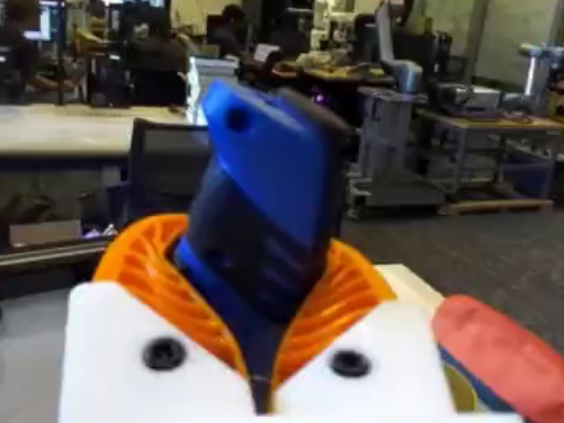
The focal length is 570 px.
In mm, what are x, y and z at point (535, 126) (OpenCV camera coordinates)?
(1958, -666, 4545)

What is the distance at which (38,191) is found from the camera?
2172 mm

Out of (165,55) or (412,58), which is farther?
(412,58)

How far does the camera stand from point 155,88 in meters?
2.973

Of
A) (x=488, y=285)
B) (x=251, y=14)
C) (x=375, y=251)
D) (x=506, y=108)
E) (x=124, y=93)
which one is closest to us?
(x=124, y=93)

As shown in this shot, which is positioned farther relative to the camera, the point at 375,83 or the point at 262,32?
the point at 262,32

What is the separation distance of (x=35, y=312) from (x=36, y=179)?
2053 millimetres

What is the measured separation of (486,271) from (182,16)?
149.54 inches

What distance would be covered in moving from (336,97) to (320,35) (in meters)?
0.743

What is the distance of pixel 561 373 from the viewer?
0.645 metres

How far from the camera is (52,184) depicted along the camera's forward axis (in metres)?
2.169

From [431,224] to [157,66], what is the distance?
2290mm

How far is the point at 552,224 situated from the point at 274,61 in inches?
99.20

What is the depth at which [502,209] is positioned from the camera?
4.705m

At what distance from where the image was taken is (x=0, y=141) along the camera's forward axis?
1.993 metres

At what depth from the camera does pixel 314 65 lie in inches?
183.58

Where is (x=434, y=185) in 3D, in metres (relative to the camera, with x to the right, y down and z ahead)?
(1.187, -0.204, 4.544)

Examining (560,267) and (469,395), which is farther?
(560,267)

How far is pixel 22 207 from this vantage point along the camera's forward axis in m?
2.096

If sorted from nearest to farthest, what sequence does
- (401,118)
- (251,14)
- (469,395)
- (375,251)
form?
(469,395) < (375,251) < (401,118) < (251,14)

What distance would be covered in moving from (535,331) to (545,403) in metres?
2.466

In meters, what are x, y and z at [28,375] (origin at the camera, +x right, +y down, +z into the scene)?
(-0.122, 0.079, 0.273)

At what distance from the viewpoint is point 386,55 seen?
4.254 m
